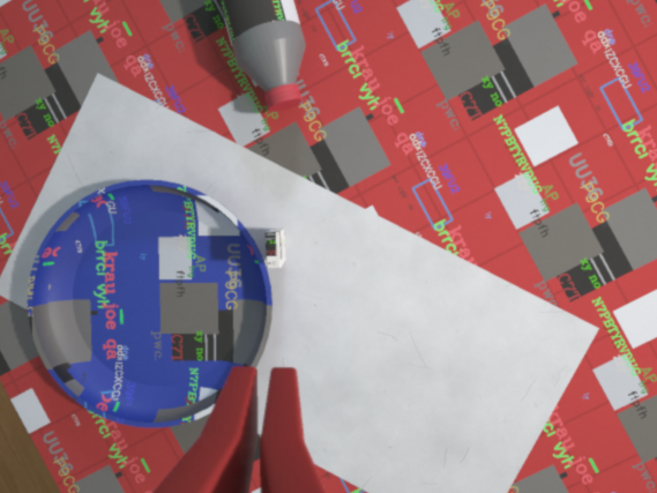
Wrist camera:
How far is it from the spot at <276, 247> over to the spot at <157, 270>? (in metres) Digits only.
0.135
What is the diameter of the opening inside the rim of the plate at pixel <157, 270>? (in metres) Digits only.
0.212
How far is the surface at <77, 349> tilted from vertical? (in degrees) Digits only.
60
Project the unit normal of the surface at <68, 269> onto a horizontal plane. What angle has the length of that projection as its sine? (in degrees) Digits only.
29
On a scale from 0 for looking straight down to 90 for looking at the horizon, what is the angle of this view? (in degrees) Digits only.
5
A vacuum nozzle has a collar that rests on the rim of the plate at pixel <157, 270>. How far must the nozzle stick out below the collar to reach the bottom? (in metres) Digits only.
0.026
